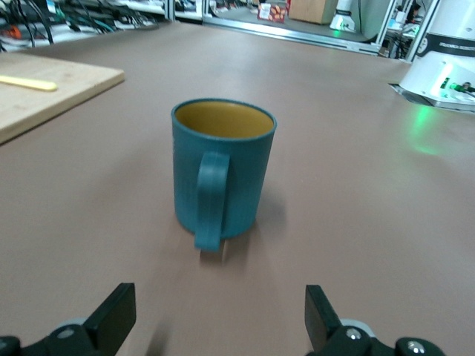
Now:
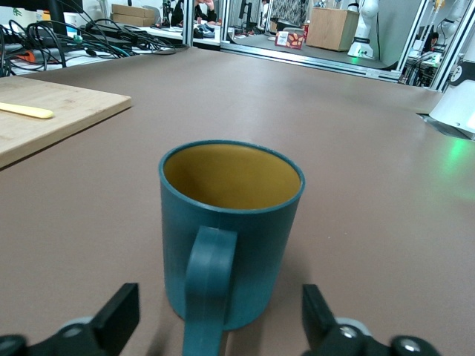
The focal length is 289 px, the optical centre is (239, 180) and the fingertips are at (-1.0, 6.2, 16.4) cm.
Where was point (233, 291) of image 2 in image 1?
[228, 202]
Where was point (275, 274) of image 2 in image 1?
[258, 196]
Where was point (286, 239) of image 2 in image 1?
[264, 167]
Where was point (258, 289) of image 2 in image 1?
[245, 205]
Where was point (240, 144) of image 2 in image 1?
[229, 101]
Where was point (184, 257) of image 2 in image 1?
[192, 180]
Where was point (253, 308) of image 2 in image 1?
[242, 220]
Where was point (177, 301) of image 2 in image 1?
[187, 217]
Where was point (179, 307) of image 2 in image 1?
[188, 222]
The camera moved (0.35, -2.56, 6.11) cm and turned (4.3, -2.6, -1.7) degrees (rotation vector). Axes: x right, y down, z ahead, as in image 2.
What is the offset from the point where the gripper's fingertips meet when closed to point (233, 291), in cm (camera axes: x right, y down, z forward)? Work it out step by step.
In image 1: (228, 202)
Lens distortion: small
Corrected for the turn = (228, 202) rotated by (-4.3, 2.6, 1.7) degrees = (240, 224)
Disparity in y = 224 − 291 = -67 px
Pixels from centre = 224 − 180 = 44 px
Depth = (focal length × move down − pixels from centre × move ahead) / disparity = (289 × (-2.56) − 44 × 6.11) / (-67) = (-739.84 − 268.84) / (-67) = -1008.68 / (-67) = 15.1 cm
Right of the camera = (x − centre x) × depth / focal length = (233 − 239) × 15.1 / 289 = -0.3 cm
Down from the camera = (y − centre y) × depth / focal length = (291 − 180) × 15.1 / 289 = 5.8 cm
From the fingertips = (right, down, depth) − fingertips = (-0.3, 5.8, 15.1) − (-1.0, 6.2, 16.4) = (0.7, -0.4, -1.3) cm
Between the fingers? yes
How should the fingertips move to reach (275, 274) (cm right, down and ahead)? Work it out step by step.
In image 1: (258, 196)
Lens distortion: small
Corrected for the turn = (258, 196) rotated by (-4.3, 2.6, 1.7) degrees = (271, 219)
Disparity in y = 219 − 274 = -55 px
Pixels from centre = 219 − 180 = 39 px
Depth = (focal length × move down − pixels from centre × move ahead) / disparity = (289 × (-2.56) − 39 × 6.11) / (-55) = (-739.84 − 238.29) / (-55) = -978.13 / (-55) = 17.8 cm
Right of the camera = (x − centre x) × depth / focal length = (275 − 239) × 17.8 / 289 = 2.2 cm
Down from the camera = (y − centre y) × depth / focal length = (274 − 180) × 17.8 / 289 = 5.8 cm
From the fingertips = (right, down, depth) − fingertips = (2.2, 5.8, 17.8) − (-1.0, 6.2, 16.4) = (3.2, -0.4, 1.4) cm
Between the fingers? maybe
